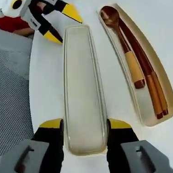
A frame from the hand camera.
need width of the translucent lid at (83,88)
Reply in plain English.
Maybe 55 mm.
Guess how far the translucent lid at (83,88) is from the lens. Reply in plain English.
Close to 142 mm.
